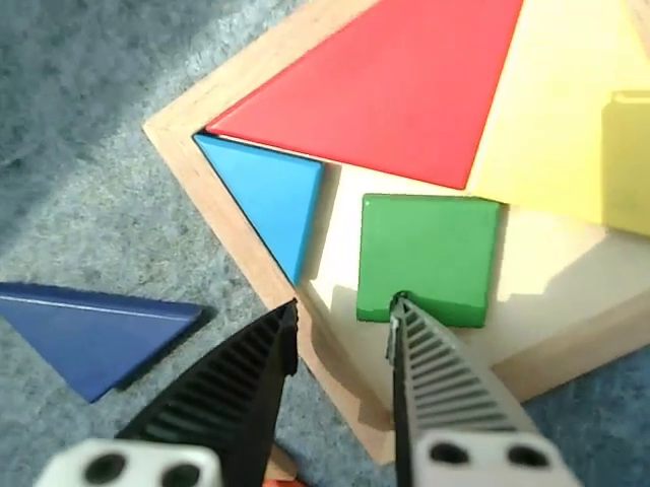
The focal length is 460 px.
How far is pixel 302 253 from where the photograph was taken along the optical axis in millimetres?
124

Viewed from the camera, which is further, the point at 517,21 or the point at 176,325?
the point at 176,325

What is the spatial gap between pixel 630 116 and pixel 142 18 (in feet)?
0.405

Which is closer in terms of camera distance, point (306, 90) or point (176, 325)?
point (306, 90)

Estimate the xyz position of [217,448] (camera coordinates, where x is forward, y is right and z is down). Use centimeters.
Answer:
(7.8, -1.8, 3.5)

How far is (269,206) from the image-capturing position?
12.1 cm

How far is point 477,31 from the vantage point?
0.106 metres

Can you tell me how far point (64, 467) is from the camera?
0.069 metres

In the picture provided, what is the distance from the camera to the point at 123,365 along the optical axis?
138 millimetres

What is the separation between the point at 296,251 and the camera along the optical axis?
0.124 metres

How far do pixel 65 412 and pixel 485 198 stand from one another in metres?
0.151

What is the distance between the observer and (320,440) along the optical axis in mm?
150

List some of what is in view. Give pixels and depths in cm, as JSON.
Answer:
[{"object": "small light-blue triangle", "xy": [269, 198], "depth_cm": 12.1}, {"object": "square wooden tray", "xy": [208, 203], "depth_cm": 12.3}, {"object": "yellow triangle", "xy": [569, 133], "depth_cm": 11.0}, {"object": "green square block", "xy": [432, 255], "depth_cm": 12.0}, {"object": "dark-blue triangle", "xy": [92, 329], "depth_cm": 13.6}, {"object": "large red triangle", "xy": [406, 82], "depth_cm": 11.0}]

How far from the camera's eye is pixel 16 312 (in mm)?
137

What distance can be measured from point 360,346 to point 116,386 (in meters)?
0.082

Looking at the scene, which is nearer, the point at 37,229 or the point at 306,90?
the point at 306,90

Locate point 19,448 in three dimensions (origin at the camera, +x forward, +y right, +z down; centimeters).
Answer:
(16.1, -10.8, 7.2)

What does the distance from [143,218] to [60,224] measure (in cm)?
2.6
